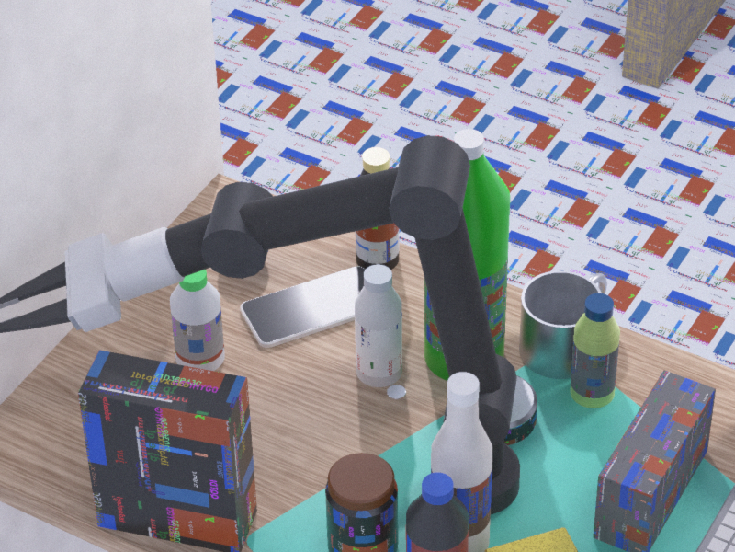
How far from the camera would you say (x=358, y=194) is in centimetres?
208.5

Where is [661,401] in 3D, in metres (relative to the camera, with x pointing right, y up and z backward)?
(0.299, -0.128, -2.286)

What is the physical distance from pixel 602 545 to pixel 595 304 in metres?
0.25

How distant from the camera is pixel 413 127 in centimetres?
420.3

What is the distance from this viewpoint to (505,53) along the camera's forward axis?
436.0 centimetres

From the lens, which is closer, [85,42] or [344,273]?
[85,42]

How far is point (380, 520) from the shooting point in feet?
7.22

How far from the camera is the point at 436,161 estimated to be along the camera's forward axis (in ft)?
6.68

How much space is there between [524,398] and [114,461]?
0.45 meters

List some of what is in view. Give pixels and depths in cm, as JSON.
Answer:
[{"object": "box", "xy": [653, 463], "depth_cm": 222.6}, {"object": "bottle", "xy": [595, 353], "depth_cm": 235.4}]

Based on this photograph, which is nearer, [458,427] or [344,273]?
[458,427]

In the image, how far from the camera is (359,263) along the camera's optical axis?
8.443 feet

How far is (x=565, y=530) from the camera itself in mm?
2241

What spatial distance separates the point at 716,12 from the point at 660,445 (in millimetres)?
2335

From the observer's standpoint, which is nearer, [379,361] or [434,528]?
[434,528]

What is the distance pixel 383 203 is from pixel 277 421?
0.42 meters

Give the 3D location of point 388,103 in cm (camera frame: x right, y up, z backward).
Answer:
(3.9, 32.7, -425.6)

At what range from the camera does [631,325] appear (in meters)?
3.82
